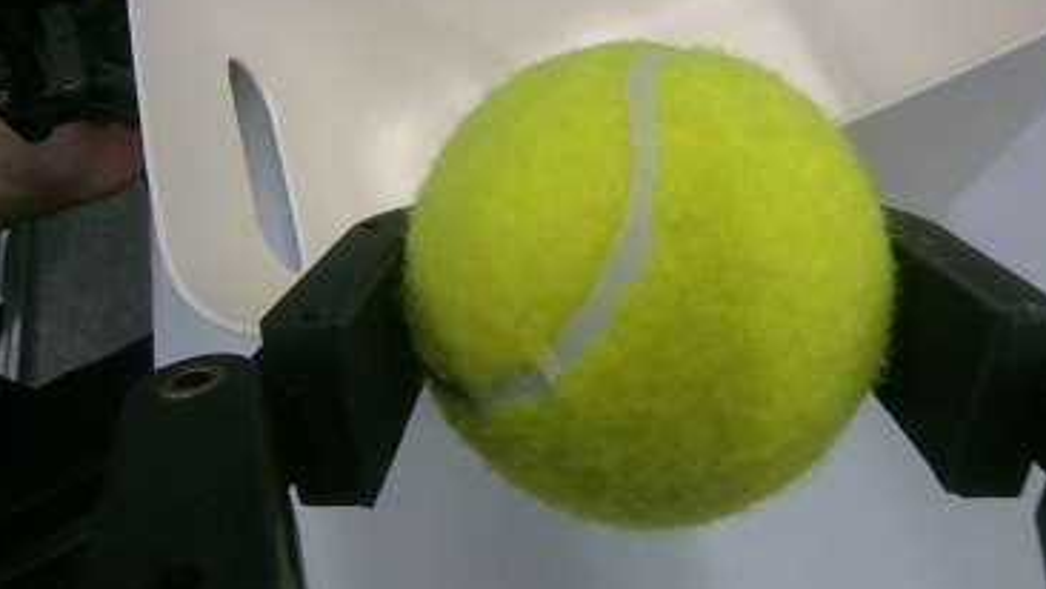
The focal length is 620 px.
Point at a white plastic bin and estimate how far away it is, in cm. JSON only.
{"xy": [330, 30], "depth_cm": 25.8}
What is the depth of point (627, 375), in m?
0.07
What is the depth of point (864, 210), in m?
0.08
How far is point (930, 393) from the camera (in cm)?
8.3
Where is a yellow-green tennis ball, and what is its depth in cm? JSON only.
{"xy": [650, 270], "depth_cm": 6.9}
